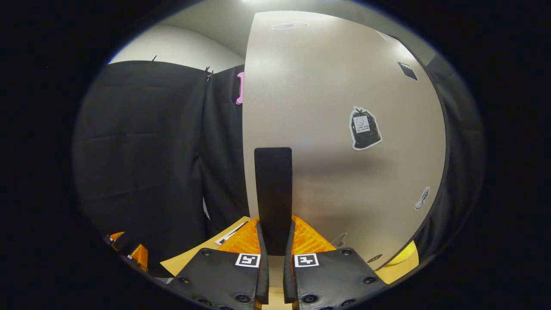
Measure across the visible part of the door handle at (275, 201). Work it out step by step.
Physical size ~ 2.9 cm
Edge pixels: (258, 202), (292, 201)
Apparent size = sqrt((292 - 258)**2 + (202 - 201)**2) = 34 px
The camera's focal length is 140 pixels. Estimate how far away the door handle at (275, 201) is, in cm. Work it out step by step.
Depth = focal length * physical size / apparent size = 140 * 2.9 / 34 = 11.9 cm
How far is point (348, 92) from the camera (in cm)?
13.8
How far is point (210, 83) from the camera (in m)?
1.008
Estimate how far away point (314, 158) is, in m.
0.152
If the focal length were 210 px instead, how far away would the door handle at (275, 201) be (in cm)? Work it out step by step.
Depth = focal length * physical size / apparent size = 210 * 2.9 / 34 = 17.9 cm
